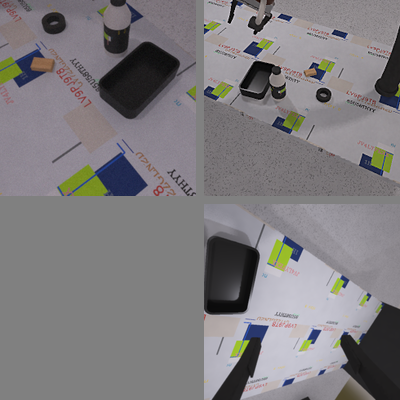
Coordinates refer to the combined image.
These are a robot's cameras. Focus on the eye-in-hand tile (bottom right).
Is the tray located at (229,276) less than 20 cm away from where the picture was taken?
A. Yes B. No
B.
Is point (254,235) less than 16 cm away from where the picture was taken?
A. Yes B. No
B.
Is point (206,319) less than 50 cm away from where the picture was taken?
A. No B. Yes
B.
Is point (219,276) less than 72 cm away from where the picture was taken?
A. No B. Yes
B.
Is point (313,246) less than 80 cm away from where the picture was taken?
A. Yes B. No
B.
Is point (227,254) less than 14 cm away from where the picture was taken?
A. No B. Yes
A.
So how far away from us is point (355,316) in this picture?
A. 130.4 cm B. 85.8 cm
B.
